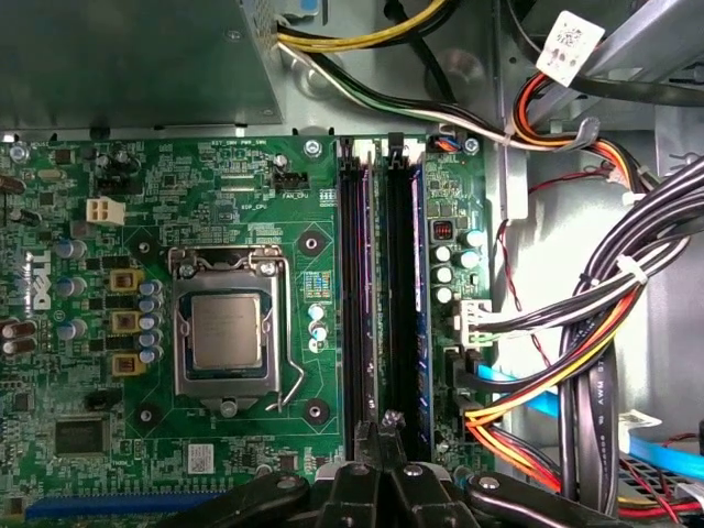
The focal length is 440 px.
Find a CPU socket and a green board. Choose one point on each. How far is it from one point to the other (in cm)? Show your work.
CPU socket: at (228, 303), depth ≈ 19.0 cm
Green board: at (206, 193), depth ≈ 19.8 cm
Offset across the image ≈ 5.1 cm
Depth offset = 19.8 − 19.0 = 0.8 cm
Total distance = √(offset across the image² + depth offset²) = √(5.1² + 0.8²) = 5.2 cm
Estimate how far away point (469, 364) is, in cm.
18.6
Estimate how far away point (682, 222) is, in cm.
14.4
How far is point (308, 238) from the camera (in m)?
0.198
